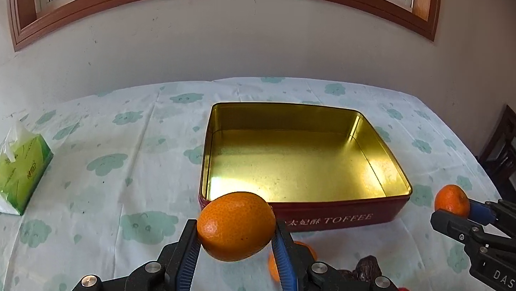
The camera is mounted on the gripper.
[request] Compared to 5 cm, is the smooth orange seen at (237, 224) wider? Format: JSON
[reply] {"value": false}
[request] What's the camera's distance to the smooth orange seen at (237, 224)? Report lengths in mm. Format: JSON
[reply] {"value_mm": 99}
